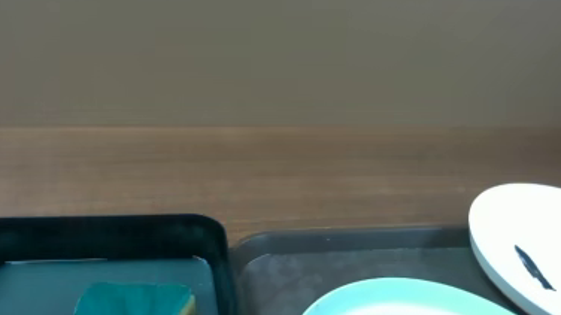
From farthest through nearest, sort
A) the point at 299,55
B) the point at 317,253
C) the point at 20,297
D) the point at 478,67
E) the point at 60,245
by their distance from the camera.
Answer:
the point at 478,67
the point at 299,55
the point at 317,253
the point at 60,245
the point at 20,297

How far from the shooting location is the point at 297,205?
1.549 ft

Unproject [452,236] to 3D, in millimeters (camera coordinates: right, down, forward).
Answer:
(151, 70, 433)

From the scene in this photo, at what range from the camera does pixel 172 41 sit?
55.1cm

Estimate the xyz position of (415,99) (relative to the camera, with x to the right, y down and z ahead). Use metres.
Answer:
(0.178, -0.076, 0.656)

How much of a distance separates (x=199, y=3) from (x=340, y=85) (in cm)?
20.3

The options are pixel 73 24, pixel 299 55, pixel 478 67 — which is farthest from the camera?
pixel 478 67

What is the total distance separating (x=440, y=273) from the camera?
1.307 ft

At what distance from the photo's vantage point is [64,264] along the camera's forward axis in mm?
350

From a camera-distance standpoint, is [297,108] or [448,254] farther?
[297,108]

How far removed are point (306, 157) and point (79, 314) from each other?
336mm

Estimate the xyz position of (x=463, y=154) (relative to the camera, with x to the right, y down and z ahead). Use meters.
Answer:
(0.227, -0.003, 0.618)

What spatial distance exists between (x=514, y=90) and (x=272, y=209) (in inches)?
16.48

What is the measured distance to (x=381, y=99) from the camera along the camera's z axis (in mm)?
645

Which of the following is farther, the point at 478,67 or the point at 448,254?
the point at 478,67

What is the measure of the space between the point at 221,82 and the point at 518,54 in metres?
0.392

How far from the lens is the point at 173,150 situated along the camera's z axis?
0.547m

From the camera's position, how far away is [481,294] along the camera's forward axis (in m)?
0.382

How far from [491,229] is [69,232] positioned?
346mm

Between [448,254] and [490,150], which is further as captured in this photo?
[490,150]

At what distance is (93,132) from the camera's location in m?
0.564

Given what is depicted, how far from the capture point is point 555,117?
71.9cm

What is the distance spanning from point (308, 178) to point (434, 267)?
167 mm
